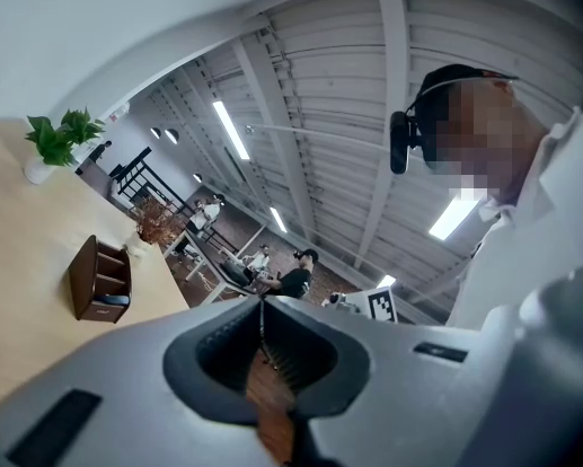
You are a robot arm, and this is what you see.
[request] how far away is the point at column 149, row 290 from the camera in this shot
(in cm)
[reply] Approx. 45.0 centimetres
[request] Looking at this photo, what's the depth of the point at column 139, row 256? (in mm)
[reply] Approx. 524 millimetres
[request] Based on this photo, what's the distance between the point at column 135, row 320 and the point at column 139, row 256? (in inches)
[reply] Approx. 13.2 inches
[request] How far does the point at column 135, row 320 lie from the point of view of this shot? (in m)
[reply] Approx. 0.307 metres
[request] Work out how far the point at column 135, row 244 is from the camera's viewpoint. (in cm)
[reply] Approx. 49.1 centimetres
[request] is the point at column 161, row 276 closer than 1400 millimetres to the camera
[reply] Yes
